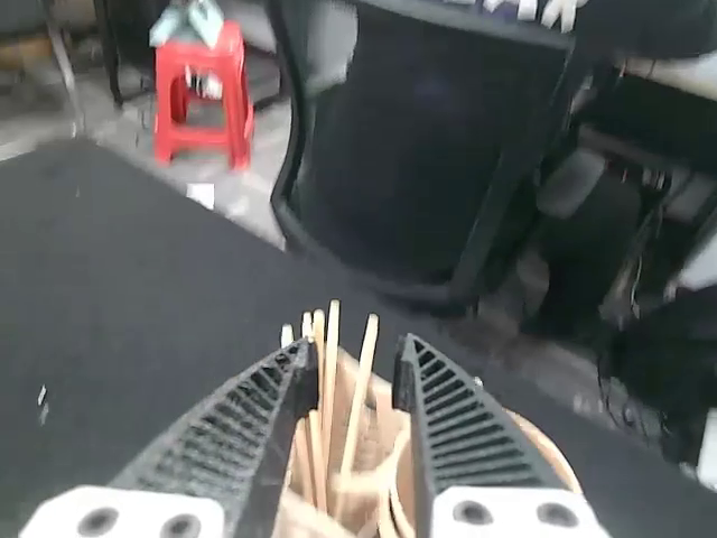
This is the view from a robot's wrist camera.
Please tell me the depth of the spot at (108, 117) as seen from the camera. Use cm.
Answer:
173.7 cm
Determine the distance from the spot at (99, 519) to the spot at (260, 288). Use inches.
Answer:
16.1 in
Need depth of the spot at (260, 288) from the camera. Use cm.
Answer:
47.7 cm
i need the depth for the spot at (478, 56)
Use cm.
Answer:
57.0 cm
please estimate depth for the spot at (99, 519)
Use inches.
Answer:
2.8 in
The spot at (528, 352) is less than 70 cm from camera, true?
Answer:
no
